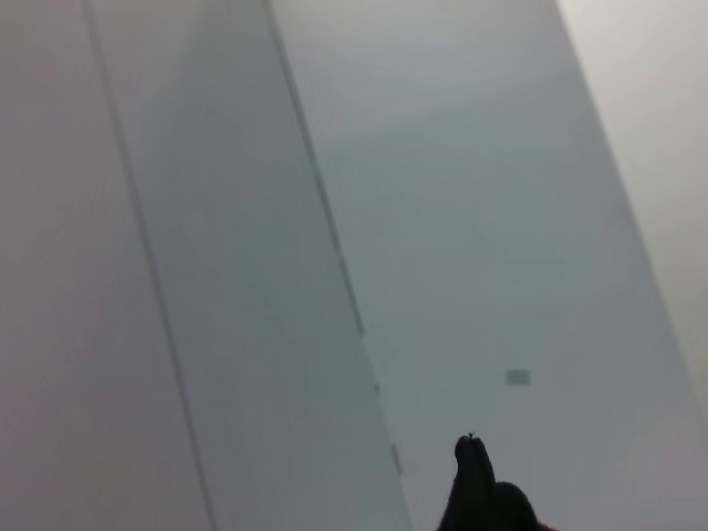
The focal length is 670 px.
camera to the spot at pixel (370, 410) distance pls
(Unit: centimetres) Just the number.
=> 94.9
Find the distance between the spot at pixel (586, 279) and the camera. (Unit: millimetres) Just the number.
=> 882
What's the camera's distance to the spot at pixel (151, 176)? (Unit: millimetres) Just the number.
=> 713
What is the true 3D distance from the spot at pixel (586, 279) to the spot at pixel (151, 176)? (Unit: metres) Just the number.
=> 0.556
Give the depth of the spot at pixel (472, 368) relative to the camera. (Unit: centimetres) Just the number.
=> 94.6
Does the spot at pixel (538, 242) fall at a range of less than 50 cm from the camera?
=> no
